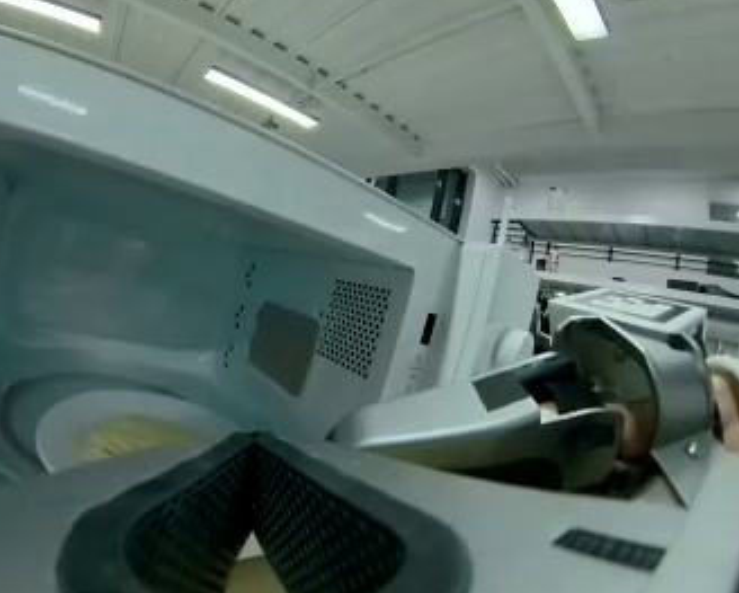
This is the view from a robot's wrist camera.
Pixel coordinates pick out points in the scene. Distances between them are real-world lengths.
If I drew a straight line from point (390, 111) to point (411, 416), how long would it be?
4114 millimeters.
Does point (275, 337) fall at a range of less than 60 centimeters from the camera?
Yes.
